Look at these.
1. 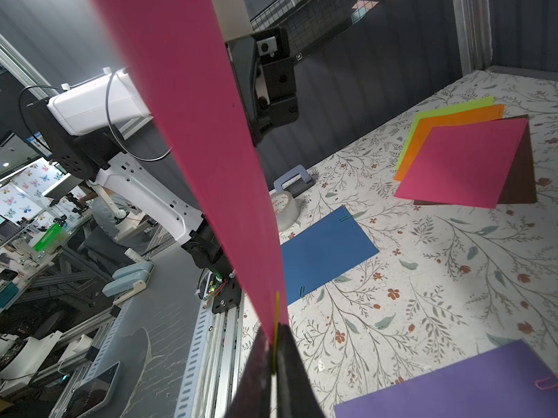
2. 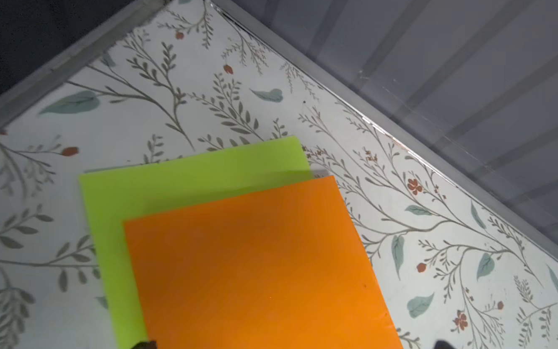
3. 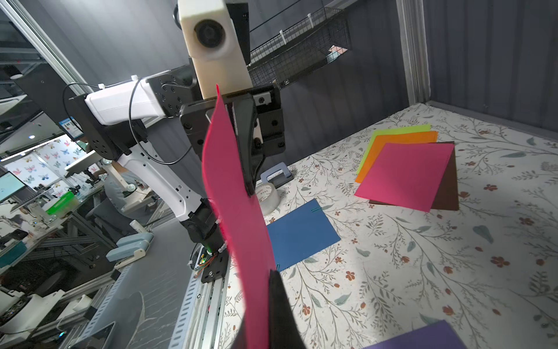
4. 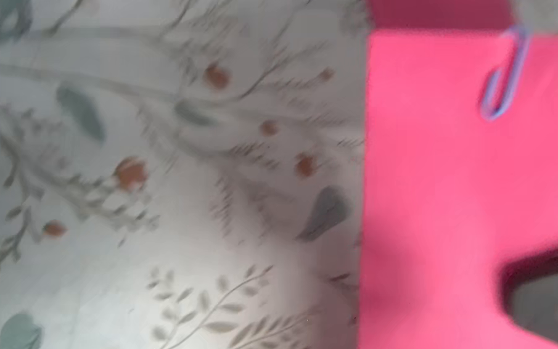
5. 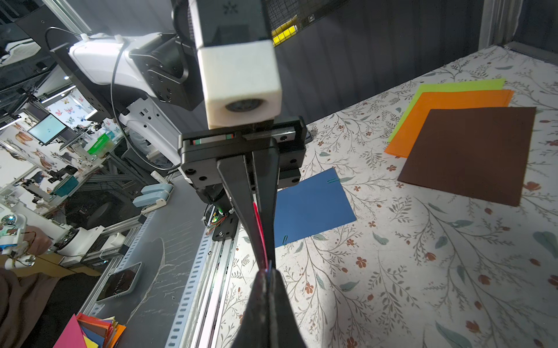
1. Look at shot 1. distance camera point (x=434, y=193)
41.2 cm
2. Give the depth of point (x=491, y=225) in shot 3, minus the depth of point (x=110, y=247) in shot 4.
14.1 cm
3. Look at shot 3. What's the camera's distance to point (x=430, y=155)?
46.3 cm
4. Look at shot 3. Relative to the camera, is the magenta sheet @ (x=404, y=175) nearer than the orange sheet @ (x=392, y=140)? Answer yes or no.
yes
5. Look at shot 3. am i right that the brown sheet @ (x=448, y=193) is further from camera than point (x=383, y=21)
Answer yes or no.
no
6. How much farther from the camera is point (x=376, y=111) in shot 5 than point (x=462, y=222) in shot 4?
43.1 cm
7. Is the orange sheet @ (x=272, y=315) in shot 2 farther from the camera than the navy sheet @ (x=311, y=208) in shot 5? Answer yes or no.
no
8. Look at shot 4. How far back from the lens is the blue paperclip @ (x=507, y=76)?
9.8 cm
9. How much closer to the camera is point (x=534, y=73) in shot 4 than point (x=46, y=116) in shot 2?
8.3 cm
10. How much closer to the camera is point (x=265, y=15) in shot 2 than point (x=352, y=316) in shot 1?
5.2 cm
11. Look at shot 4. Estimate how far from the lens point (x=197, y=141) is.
18.2 cm
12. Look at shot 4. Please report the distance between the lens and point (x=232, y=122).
19.0 cm
